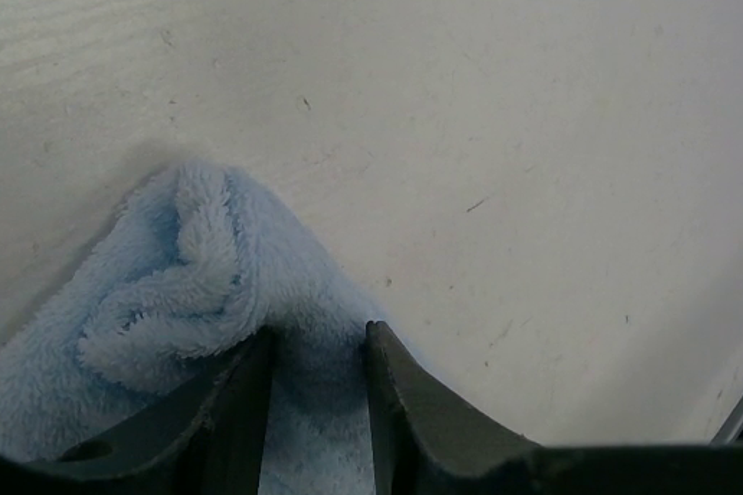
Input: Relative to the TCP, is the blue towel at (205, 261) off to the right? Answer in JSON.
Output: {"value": false}
